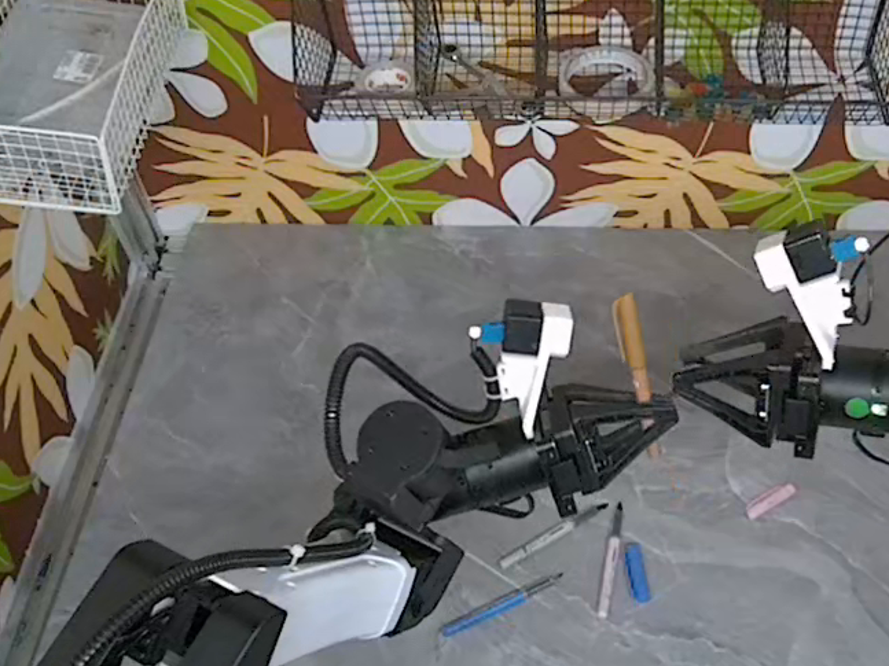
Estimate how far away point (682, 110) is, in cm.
95.9
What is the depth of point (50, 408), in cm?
106.2
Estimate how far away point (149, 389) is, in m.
1.105
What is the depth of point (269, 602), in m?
0.517
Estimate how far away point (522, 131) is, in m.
1.143
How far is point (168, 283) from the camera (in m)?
1.219
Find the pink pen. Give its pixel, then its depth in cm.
(609, 592), 94.0 cm
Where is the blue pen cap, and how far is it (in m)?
(635, 558), 0.963 m
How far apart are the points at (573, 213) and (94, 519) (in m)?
0.631
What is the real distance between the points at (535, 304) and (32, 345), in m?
0.619
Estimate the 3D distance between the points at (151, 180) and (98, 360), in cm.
22.2
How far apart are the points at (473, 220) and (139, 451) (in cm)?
46.2
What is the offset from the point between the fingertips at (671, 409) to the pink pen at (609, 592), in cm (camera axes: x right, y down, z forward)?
-3.9, 18.4, 20.2
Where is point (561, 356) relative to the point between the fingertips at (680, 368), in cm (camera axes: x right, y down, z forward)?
-8.5, -0.9, -2.5
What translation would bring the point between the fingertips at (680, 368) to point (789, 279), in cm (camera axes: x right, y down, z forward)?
6.3, -5.9, -6.8
